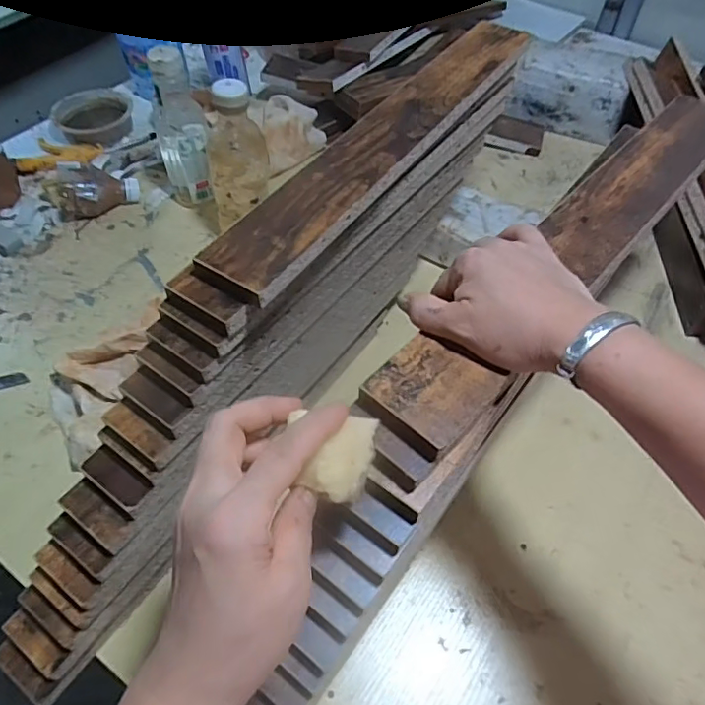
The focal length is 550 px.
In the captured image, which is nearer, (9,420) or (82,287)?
(9,420)

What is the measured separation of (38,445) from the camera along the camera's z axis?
1.842 ft

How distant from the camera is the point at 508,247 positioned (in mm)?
349

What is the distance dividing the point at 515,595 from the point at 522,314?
1.003 feet

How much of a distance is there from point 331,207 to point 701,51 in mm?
1091

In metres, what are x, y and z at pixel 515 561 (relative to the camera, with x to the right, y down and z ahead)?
(0.152, 0.195, 0.512)

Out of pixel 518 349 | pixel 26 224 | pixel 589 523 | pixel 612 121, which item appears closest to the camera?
pixel 518 349

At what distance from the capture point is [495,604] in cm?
48.8

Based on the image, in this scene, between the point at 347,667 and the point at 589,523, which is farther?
the point at 589,523

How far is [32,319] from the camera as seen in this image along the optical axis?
0.661 meters

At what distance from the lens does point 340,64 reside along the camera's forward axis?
0.844 m

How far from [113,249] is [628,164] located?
2.017 feet

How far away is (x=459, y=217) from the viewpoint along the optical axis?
0.703 m

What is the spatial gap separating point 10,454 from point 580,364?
1.784 ft

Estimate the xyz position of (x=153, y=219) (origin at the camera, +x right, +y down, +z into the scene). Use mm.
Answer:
(-278, -186, 768)

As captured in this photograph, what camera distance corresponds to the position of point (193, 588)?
23.9 cm

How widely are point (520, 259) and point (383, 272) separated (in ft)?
0.816

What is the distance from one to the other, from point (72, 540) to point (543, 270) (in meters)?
0.390

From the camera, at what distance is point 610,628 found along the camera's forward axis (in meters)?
0.479

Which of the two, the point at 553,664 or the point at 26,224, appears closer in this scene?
the point at 553,664

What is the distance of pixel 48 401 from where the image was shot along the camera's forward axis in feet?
1.949

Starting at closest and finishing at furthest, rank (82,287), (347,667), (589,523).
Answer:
1. (347,667)
2. (589,523)
3. (82,287)

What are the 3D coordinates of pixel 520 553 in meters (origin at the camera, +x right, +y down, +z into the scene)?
(0.157, 0.189, 0.516)
